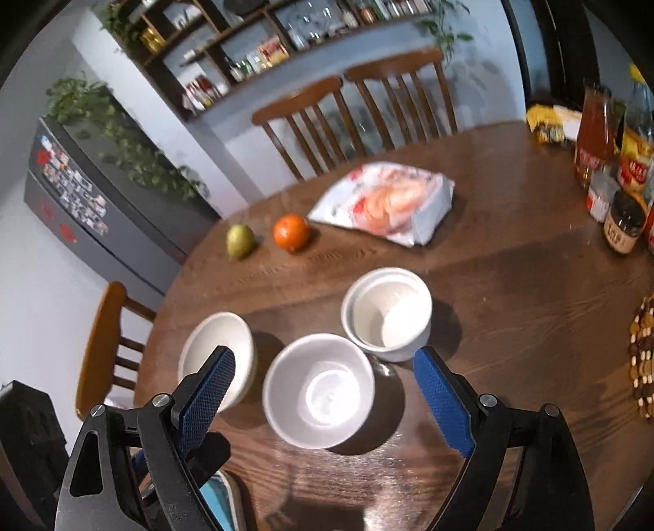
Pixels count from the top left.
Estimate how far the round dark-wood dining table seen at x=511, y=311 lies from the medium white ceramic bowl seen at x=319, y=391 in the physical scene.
22.6 cm.
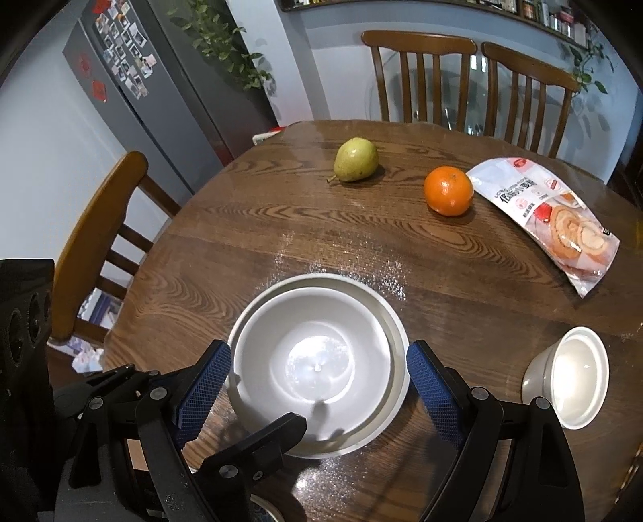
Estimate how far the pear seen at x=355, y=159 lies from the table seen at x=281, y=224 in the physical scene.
12.6 cm.
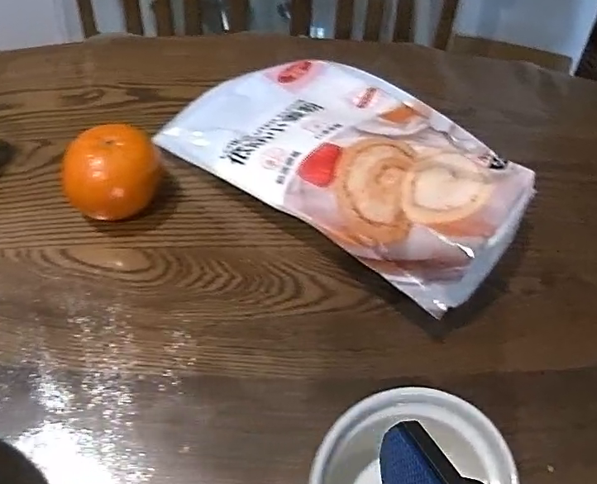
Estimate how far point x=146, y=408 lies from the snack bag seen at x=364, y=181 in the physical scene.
16.2 cm.
